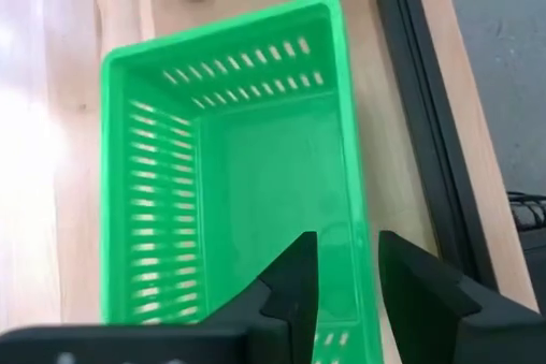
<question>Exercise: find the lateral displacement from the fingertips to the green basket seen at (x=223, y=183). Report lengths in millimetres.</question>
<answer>Left: 62 mm.</answer>
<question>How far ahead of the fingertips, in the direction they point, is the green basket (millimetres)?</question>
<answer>84 mm.</answer>
